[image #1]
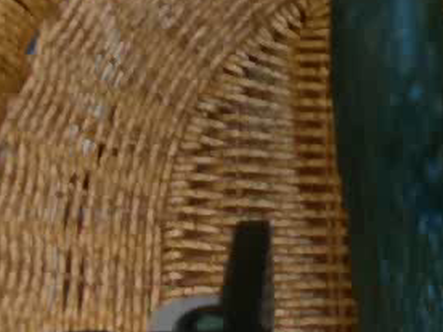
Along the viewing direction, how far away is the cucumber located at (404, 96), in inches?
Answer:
9.4in.
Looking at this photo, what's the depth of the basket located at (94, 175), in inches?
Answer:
11.5in.
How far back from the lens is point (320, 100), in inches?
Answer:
12.0in.
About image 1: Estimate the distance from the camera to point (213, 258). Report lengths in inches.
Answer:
11.7in.
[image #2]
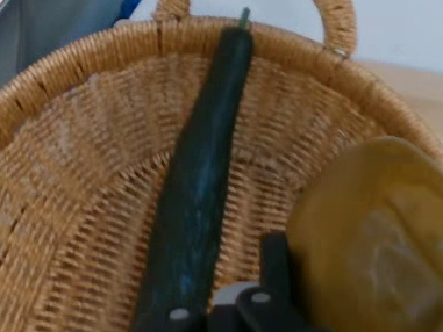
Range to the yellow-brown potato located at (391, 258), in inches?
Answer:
6.1in.
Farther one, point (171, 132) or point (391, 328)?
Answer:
Point (171, 132).
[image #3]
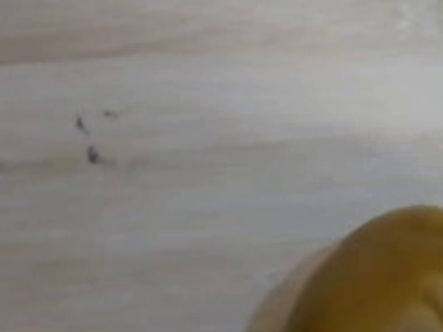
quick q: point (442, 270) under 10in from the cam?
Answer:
Yep.
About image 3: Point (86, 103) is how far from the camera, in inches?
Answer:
9.5in.
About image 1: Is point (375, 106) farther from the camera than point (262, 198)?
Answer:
Nope.
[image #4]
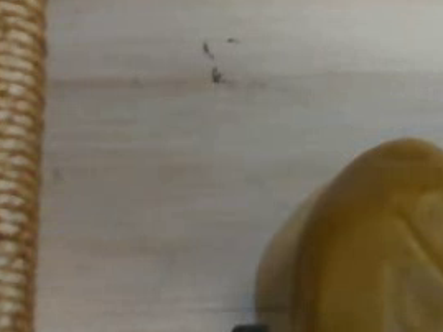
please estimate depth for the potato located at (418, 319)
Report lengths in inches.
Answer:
7.9in.
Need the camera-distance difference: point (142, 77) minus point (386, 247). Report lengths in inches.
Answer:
2.5in.
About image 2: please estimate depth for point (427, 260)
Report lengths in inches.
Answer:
6.1in.
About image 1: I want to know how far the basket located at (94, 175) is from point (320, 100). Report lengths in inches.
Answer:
2.9in.
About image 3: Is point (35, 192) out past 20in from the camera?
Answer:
Nope.
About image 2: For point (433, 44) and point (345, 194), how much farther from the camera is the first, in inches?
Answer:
11.5in.
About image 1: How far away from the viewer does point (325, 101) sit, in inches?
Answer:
12.0in.
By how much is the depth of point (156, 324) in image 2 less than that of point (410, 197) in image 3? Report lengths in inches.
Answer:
4.1in.
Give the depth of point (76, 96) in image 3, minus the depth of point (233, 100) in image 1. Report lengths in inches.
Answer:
-2.7in.
